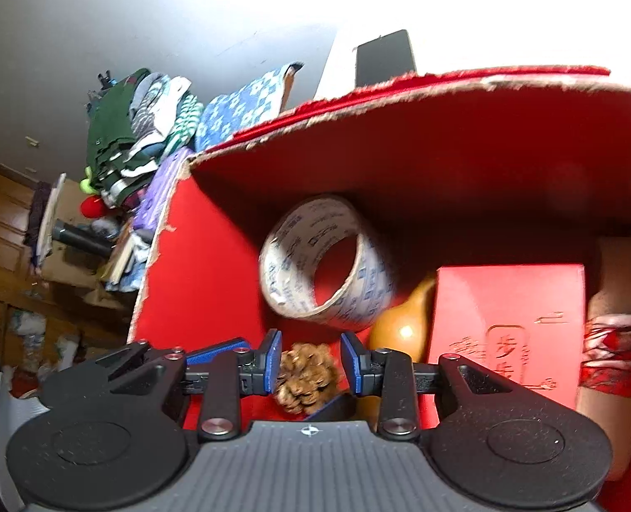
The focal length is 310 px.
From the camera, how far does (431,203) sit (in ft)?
0.560

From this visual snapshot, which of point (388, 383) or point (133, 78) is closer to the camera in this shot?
point (388, 383)

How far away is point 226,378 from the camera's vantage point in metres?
0.077

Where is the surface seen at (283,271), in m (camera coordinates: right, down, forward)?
(-0.023, 0.011, 0.228)

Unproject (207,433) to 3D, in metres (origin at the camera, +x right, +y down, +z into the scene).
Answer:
(-0.022, 0.036, 0.053)

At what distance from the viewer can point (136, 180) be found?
19.70 inches

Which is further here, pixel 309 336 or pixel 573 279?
pixel 309 336

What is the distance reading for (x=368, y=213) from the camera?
0.207 m

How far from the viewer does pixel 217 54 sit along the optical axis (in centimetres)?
47.8

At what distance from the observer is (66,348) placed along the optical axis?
4.280 feet

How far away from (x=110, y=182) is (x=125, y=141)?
12.5 cm

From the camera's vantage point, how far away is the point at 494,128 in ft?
0.316

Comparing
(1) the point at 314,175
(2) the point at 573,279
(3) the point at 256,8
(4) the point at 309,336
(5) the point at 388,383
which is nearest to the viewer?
(5) the point at 388,383

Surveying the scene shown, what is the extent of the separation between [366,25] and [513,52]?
0.699 feet

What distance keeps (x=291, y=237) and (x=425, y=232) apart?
0.316 ft

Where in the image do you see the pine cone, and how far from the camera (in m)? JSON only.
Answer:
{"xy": [308, 379], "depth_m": 0.207}

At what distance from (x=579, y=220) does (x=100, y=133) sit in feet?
2.163

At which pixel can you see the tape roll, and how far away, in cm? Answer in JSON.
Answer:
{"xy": [326, 261], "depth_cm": 24.3}

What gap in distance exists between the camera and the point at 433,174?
14.1 centimetres
